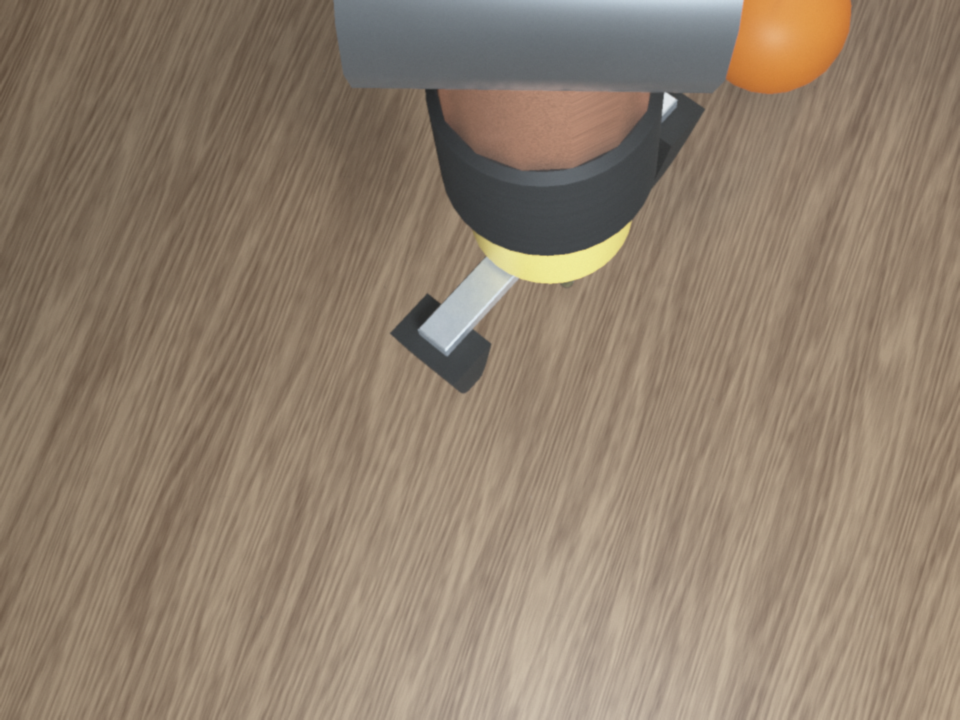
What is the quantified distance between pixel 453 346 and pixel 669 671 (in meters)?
0.264

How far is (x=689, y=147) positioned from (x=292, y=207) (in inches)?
8.19

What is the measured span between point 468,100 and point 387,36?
0.055m

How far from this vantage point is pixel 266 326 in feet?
2.222

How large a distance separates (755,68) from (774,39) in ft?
0.059

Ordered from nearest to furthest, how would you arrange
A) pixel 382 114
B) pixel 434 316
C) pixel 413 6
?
pixel 413 6, pixel 434 316, pixel 382 114

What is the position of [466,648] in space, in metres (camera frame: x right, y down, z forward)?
(-0.007, 0.140, 0.648)

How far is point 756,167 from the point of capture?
69.0 cm

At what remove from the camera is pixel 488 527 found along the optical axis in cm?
65.8

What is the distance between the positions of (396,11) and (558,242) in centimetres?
13.1

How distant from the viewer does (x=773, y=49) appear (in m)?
0.639

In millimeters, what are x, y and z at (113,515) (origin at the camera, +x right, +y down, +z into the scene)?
(-182, 77, 661)

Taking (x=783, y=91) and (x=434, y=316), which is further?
(x=783, y=91)

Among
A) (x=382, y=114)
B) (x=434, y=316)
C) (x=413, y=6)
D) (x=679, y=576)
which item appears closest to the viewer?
(x=413, y=6)

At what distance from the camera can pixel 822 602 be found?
65.1 centimetres

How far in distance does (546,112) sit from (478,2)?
0.059 m

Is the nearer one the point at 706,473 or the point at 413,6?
the point at 413,6

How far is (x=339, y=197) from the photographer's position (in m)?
0.689

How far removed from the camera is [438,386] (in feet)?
2.202

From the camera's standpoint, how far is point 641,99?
1.216 feet

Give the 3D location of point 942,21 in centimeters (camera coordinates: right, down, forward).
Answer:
(24.4, -17.9, 70.4)

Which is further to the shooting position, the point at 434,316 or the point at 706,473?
the point at 706,473

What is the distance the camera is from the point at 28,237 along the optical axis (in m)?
0.686
